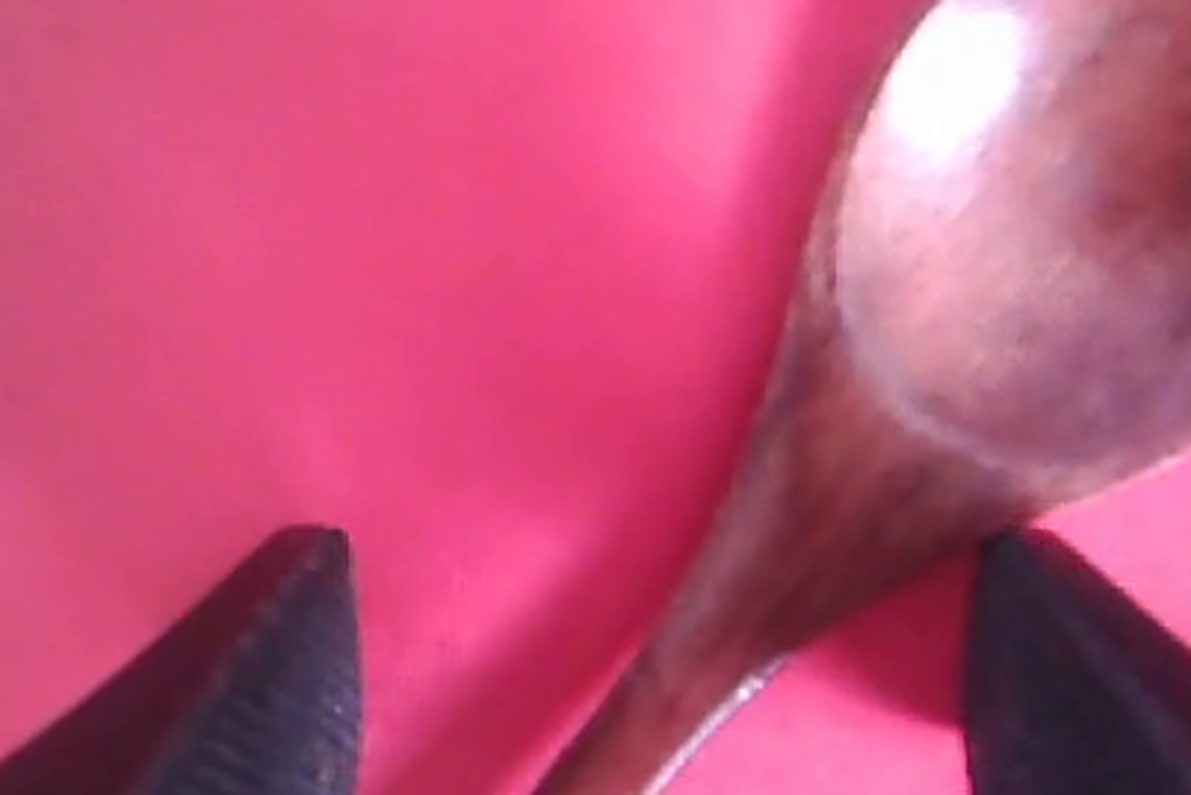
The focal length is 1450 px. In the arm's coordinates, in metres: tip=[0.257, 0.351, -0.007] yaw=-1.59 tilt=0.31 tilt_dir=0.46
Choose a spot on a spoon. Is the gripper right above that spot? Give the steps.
Spoon: at (1139, 196)
Where the gripper would land: (674, 641)
Gap right in the picture ~ 0.036 m
Gap up in the picture ~ 0.038 m
Picture right, in the arm's axes = (cos(yaw), sin(yaw)) = (cos(-1.59), sin(-1.59)) = (-0.019, -1.000)
Picture up, in the arm's axes = (-sin(yaw), cos(yaw)) = (1.000, -0.019)
Move = gap right * picture right + gap up * picture up = 0.036 * (-0.019, -1.000) + 0.038 * (1.000, -0.019) = (0.037, -0.037) m
New position = tip + move = (0.257, 0.351) + (0.037, -0.037) = (0.294, 0.314) m
Distance to move = sqrt(0.037**2 + (-0.037)**2) = 0.052 m
Lined up (within 0.02 m)? 0.052 >= 0.02, so no
